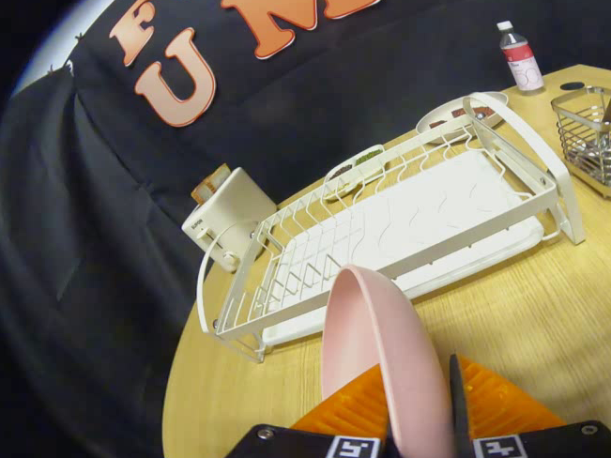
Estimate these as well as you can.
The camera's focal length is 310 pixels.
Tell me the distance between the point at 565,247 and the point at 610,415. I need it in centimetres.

17.1 cm.

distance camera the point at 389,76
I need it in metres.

0.634 m.

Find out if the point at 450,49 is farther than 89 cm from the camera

No.

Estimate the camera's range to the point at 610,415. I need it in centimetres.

7.2 cm.

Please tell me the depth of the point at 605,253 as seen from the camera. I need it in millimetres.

152 mm.

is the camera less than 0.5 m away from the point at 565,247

Yes.

